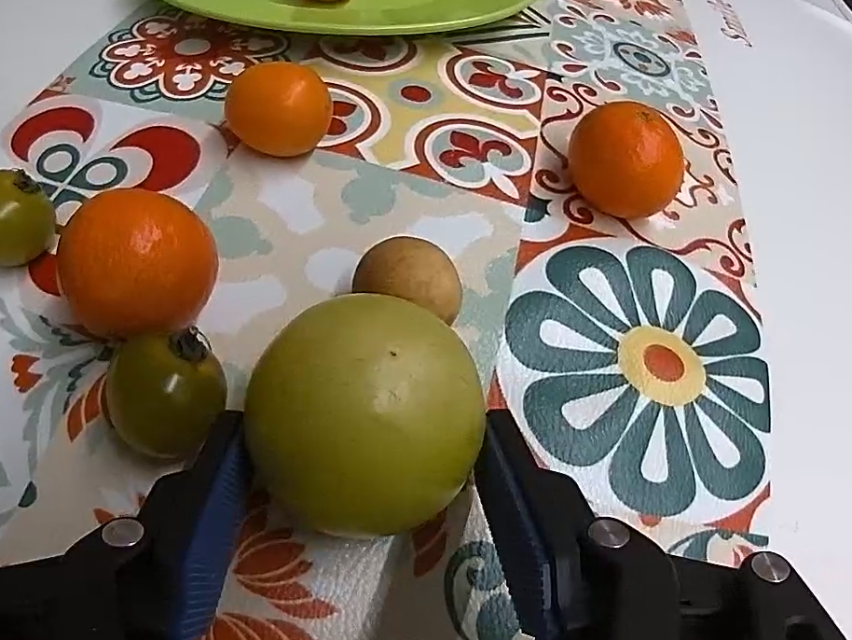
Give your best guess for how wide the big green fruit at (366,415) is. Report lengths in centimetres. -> Roughly 4.4 cm.
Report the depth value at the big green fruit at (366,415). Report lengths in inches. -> Roughly 3.6 in.
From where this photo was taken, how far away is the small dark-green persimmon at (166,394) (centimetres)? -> Roughly 11.1 cm.
